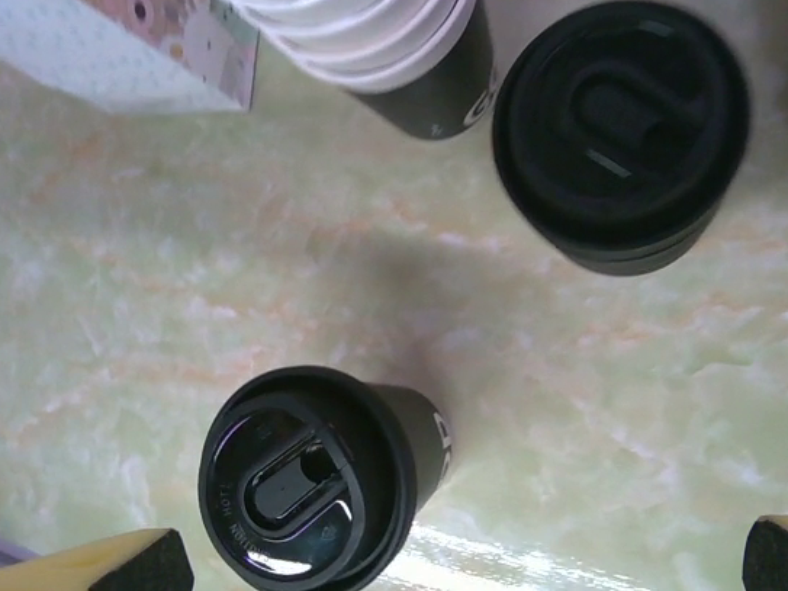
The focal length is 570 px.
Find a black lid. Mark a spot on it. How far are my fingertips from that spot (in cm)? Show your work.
Where the fingertips would meet: at (466, 549), depth ≈ 9.3 cm
Black lid: at (620, 124), depth ≈ 18.6 cm
Ahead = object depth − fingertip depth = 18.6 − 9.3 = 9.3 cm
Right of the fingertips ≈ 5.3 cm
Down from the fingertips ≈ -10.4 cm
Total distance = √(ahead² + right² + down²) = √(9.3² + 5.3² + (-10.4)²) = 14.9 cm
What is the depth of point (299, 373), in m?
0.214
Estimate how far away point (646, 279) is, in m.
0.287
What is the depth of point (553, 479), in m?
0.295
